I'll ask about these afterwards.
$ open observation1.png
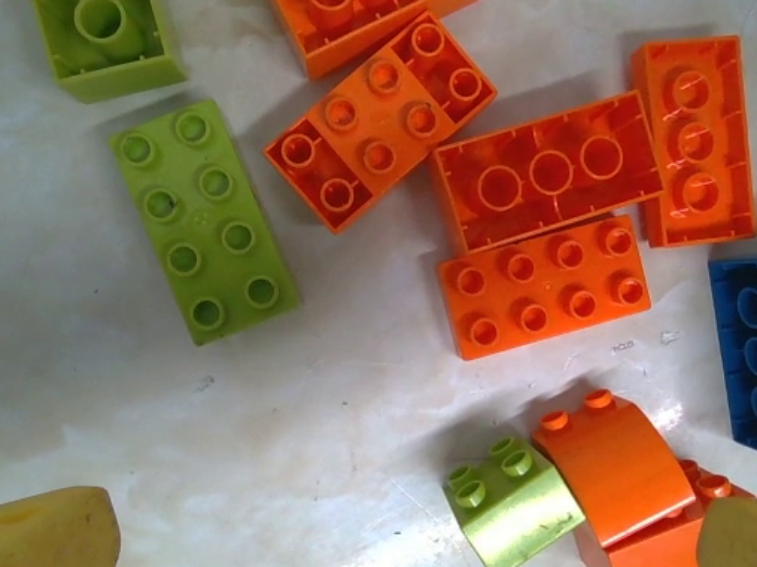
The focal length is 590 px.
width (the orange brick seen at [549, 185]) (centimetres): 3.1
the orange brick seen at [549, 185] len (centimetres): 6.4
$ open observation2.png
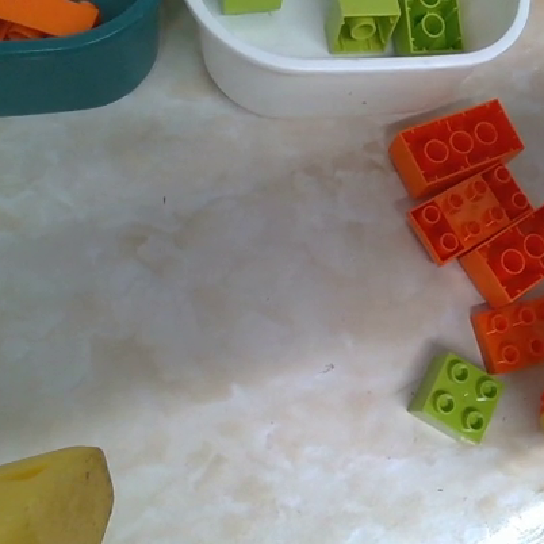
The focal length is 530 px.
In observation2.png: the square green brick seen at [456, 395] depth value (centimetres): 24.4
